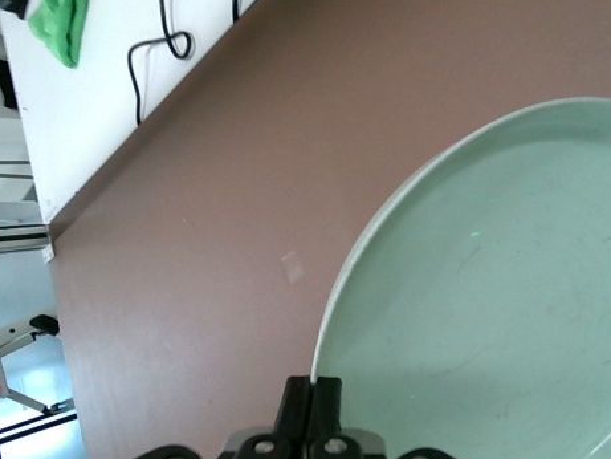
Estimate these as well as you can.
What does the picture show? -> It shows a black gripper at the edge of a pale green round dish on a brown tabletop.
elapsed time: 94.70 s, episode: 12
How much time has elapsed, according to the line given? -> The elapsed time is 94.70 s.
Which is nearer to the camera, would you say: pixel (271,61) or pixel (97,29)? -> pixel (271,61)
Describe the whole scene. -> A black gripper at the bottom of the view is at the rim of a pale green, round dish on a brown surface. At the upper left is a white surface with a black cable and a green cloth on it. Part of the room, with some metal or light-coloured frames, shows along the left edge.
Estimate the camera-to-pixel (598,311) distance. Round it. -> around 0.17 m
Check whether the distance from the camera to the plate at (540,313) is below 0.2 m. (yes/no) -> yes
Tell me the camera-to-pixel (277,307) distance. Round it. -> around 0.57 m
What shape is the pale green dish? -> It looks round, with a curved rim.
